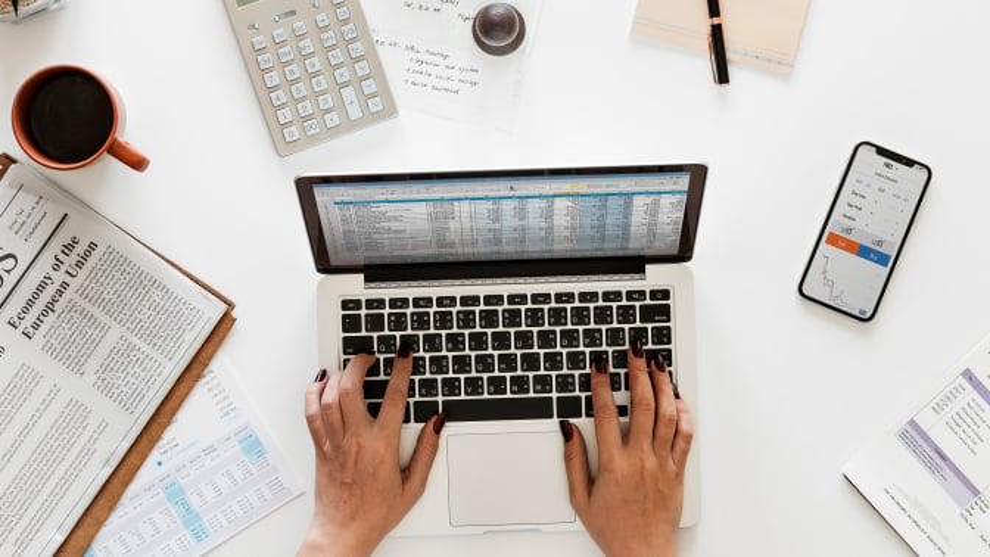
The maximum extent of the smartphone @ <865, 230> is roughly 13.9 cm.
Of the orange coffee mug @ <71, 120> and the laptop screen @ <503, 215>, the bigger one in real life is the laptop screen.
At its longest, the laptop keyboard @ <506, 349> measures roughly 26.8 cm.
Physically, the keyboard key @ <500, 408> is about 8.9 cm in length.
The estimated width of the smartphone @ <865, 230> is 6.6 cm.
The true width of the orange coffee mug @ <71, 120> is 8.3 cm.
